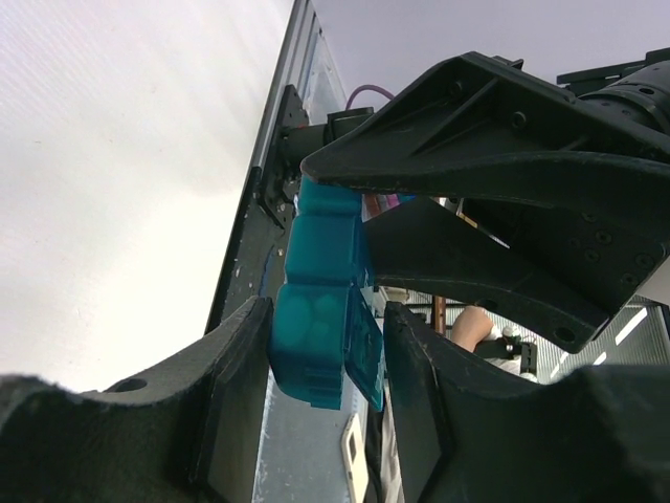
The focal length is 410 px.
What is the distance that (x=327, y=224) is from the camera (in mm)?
138

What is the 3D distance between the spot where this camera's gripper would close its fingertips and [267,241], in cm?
34.5

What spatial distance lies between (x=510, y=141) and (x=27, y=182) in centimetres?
24.4

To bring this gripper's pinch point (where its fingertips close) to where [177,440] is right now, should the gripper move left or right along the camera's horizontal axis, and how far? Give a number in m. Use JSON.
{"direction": "left", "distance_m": 0.018}

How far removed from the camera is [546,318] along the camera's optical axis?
6.62 inches

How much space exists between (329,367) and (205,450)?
4.9 centimetres

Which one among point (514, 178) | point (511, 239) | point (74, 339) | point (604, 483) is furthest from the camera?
point (74, 339)

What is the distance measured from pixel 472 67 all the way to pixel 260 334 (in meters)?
0.127

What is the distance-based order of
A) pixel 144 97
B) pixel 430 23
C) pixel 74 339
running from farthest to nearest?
pixel 430 23 → pixel 144 97 → pixel 74 339

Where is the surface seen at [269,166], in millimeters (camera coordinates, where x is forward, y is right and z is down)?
(483, -78, -103)

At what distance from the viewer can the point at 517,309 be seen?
0.174 meters

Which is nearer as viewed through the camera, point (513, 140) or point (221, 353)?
point (221, 353)

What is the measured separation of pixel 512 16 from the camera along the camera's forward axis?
0.656 metres

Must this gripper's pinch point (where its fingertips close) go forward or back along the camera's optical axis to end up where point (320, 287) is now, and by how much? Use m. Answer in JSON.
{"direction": "back", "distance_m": 0.026}

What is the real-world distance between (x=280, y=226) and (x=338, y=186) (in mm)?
374

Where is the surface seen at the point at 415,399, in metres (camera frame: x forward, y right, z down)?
(0.084, 0.016, 0.030)

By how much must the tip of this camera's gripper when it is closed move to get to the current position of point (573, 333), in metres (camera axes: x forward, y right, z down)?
(0.016, 0.099, 0.014)

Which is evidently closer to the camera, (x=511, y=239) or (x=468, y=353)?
(x=468, y=353)

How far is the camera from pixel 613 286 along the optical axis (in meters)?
0.155

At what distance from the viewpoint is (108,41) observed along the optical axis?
0.913 ft

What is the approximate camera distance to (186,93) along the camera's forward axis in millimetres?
358

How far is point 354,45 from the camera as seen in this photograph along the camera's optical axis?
73.4 centimetres

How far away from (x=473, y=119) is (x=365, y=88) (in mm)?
700

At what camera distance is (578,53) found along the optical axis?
27.44 inches

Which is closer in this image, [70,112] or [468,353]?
[468,353]

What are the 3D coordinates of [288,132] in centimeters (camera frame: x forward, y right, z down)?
(51.5, -6.0, -15.2)

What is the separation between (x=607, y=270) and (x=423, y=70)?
2.294 ft
